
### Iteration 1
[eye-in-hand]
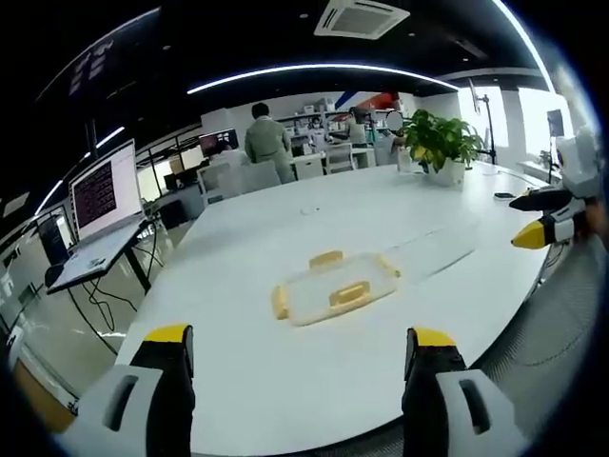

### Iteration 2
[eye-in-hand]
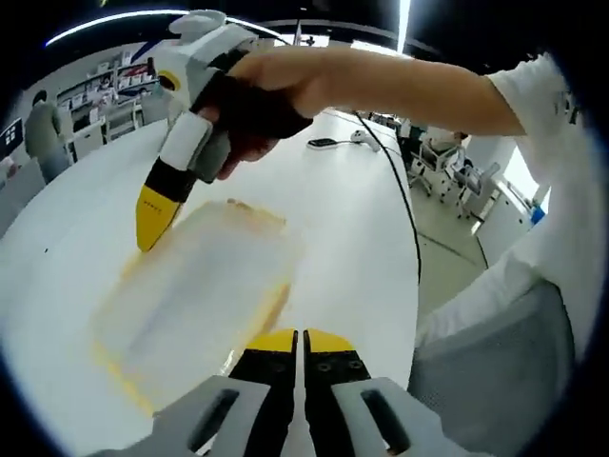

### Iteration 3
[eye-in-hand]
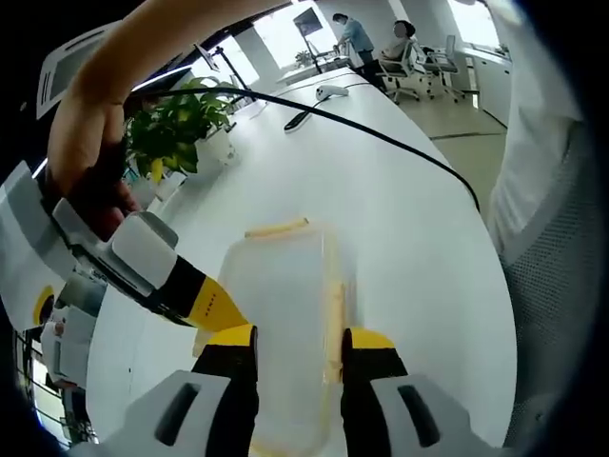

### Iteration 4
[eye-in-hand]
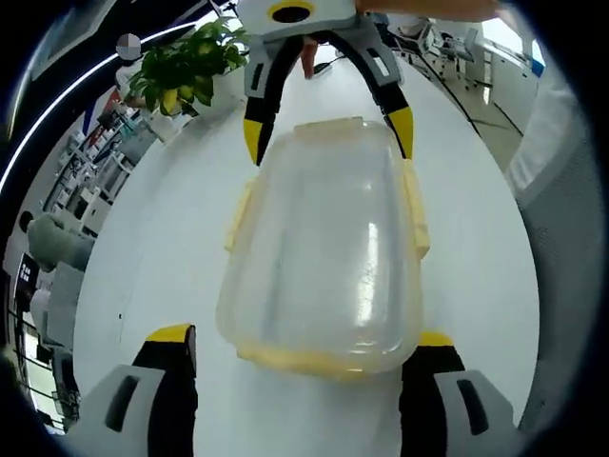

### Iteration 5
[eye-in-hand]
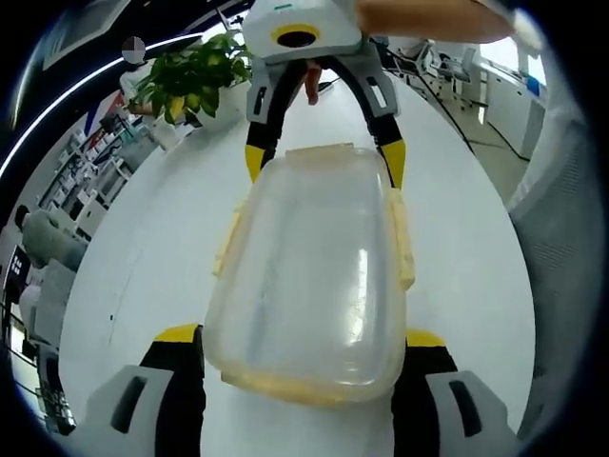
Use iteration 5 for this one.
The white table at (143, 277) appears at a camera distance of 0.250 m.
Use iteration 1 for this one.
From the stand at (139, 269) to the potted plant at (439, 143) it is 1.243 m.
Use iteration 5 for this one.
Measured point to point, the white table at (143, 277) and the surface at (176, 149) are 0.550 m apart.
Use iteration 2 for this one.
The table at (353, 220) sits 0.327 m from the camera.
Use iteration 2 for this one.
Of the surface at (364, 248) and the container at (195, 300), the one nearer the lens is the container at (195, 300).
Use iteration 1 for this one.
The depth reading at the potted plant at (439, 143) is 0.592 m.
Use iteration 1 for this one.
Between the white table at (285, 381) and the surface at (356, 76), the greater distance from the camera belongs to the surface at (356, 76).
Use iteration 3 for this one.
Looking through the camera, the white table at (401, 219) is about 0.211 m away.
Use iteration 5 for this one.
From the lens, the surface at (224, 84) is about 0.403 m away.
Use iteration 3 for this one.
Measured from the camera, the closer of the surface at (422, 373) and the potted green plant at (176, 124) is the surface at (422, 373).
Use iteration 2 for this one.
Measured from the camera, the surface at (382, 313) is 0.208 m away.
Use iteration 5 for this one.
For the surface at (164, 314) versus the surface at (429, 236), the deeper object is the surface at (164, 314).
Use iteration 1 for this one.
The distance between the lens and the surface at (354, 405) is 0.140 m.
